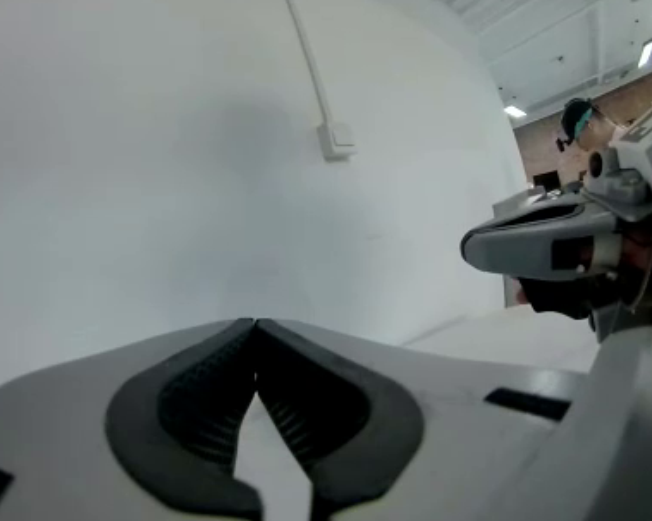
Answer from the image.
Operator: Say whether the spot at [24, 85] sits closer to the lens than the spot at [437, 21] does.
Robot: yes
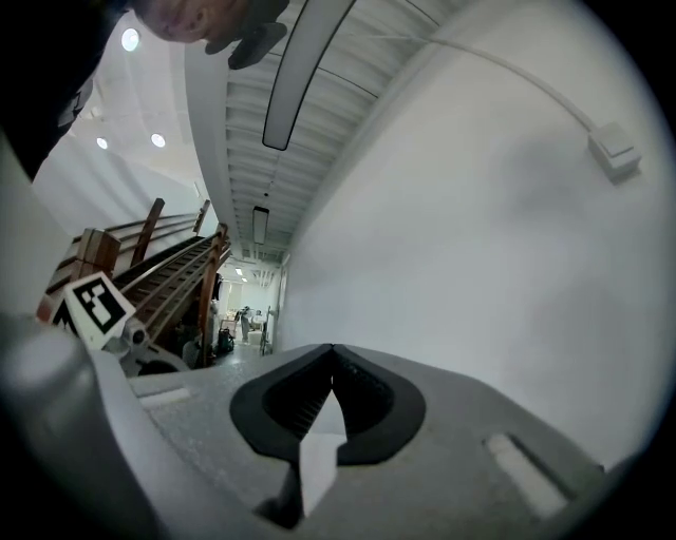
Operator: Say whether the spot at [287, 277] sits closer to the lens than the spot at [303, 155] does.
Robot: no
